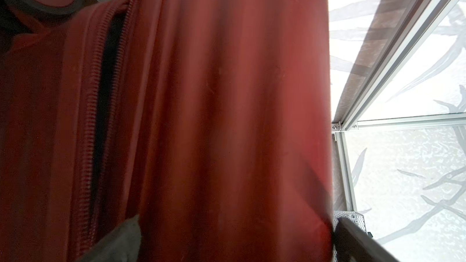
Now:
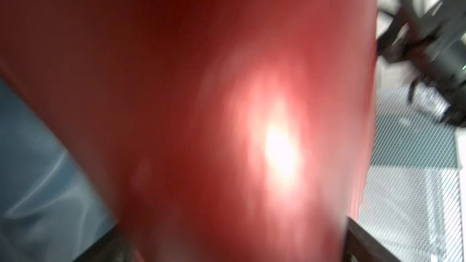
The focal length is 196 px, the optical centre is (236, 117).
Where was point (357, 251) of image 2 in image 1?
on the gripper
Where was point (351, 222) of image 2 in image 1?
on the gripper
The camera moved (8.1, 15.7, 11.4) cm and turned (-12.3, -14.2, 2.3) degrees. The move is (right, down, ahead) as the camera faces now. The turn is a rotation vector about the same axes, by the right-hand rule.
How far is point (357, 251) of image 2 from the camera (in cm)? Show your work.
In image 1: it moves with the camera, so can't triangulate
Depth ≈ 7.8 cm
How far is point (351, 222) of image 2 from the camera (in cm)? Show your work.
In image 1: it moves with the camera, so can't triangulate
Depth ≈ 8.8 cm
